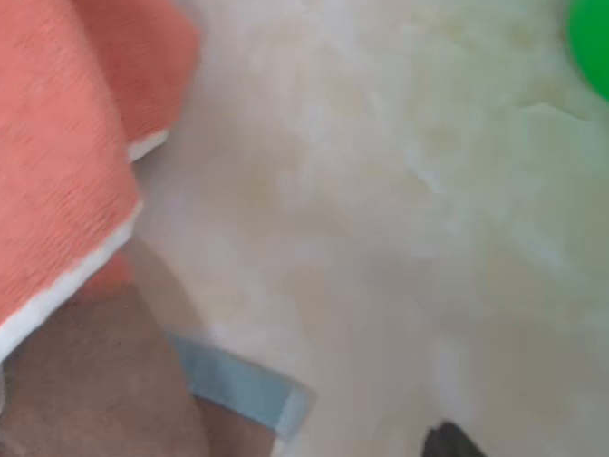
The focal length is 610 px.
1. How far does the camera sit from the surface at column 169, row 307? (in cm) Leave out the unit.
21.8
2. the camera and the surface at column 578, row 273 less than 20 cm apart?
No
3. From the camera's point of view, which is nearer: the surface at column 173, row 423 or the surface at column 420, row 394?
surface at column 173, row 423
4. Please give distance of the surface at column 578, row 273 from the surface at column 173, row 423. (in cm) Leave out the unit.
15.1
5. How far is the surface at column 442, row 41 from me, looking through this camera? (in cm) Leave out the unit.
25.1
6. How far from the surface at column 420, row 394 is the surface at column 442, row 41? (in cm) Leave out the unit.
12.5
